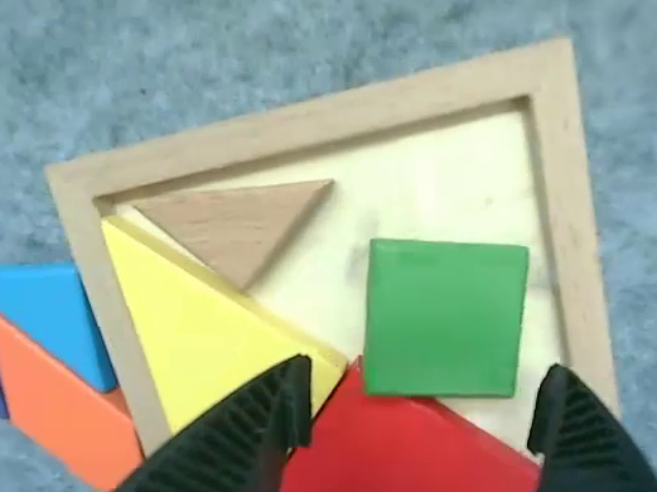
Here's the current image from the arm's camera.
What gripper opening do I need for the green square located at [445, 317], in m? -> roughly 0.035 m
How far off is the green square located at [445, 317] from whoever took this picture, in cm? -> roughly 12.8 cm
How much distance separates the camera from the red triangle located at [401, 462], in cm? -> roughly 14.3 cm
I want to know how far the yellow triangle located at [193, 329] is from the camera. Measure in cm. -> roughly 14.0 cm
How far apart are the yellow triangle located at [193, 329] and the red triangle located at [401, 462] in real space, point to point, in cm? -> roughly 6.1 cm
